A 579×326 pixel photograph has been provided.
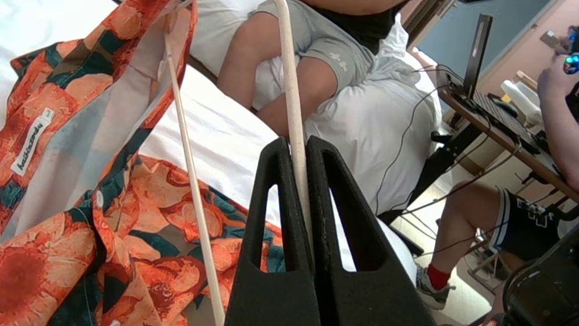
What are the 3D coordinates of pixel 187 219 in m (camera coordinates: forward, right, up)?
(0.438, -0.114, -0.062)

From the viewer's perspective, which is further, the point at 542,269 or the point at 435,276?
the point at 435,276

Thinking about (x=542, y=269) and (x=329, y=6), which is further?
(x=329, y=6)

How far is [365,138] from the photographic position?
1239mm

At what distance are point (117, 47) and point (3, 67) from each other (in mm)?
239

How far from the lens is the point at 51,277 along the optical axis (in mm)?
220

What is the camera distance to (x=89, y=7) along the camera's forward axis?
68.4 cm

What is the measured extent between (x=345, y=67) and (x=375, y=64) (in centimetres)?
21.9

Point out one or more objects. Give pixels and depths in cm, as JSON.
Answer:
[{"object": "small white neck label", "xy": [31, 140], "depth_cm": 29.9}, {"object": "shirt", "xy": [52, 201], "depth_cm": 27.8}]

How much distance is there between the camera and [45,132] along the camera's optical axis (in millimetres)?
298

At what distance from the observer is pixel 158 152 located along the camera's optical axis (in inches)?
19.41

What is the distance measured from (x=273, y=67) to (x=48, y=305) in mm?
1075

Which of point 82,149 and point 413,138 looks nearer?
point 82,149

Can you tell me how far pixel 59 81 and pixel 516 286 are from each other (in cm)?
49.0

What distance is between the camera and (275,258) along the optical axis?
454 millimetres

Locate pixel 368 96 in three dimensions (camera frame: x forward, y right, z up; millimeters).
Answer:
(1294, 246, 208)

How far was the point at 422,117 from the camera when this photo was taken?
1319mm

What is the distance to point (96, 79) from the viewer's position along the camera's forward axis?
0.323 meters
